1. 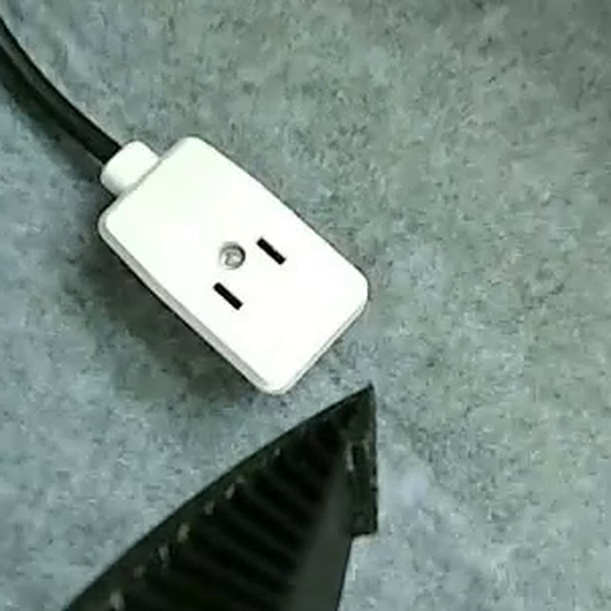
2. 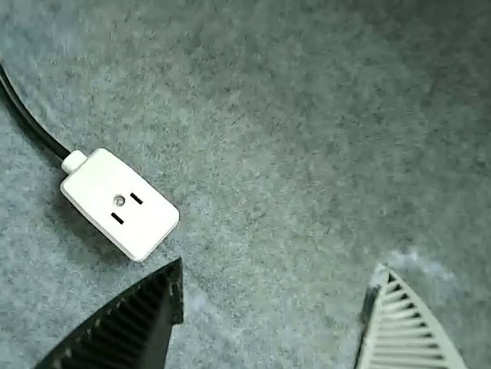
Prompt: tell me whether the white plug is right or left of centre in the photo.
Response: left

